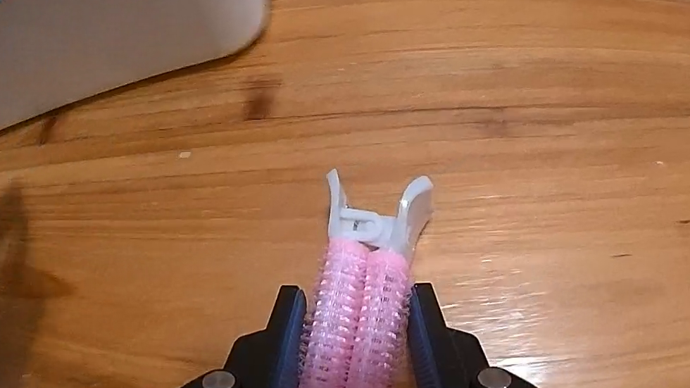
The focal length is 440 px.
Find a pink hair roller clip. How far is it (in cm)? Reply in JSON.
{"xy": [350, 364], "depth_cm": 10.0}
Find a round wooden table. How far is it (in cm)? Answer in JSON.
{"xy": [562, 82], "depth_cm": 16.2}
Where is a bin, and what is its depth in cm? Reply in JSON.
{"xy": [104, 18], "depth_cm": 15.4}
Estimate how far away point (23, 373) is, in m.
0.132
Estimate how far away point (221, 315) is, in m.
0.136
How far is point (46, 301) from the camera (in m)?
0.147
